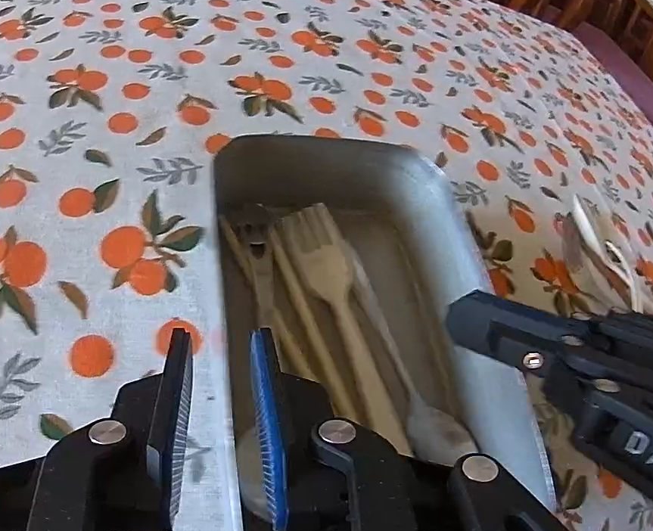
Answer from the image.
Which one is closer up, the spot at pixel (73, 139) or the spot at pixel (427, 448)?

the spot at pixel (427, 448)

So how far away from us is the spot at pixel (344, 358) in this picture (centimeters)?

22.6 cm

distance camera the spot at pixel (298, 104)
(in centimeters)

33.2 cm

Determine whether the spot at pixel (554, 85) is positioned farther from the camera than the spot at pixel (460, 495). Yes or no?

yes

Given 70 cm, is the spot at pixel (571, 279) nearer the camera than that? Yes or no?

yes

